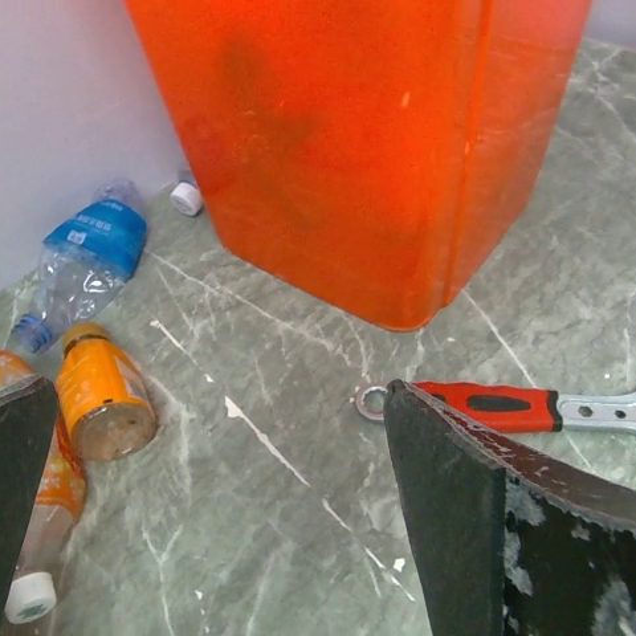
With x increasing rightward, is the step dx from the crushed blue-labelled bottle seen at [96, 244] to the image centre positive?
Yes
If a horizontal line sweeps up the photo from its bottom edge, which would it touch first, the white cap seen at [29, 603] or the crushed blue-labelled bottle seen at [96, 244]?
The white cap
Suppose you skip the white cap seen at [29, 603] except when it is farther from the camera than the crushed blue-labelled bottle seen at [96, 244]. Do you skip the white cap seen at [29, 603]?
Yes
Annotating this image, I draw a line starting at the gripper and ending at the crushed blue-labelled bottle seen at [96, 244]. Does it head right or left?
Left
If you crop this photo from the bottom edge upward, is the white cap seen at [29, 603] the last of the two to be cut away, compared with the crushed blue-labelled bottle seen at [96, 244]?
No
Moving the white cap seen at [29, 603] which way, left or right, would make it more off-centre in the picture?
Left
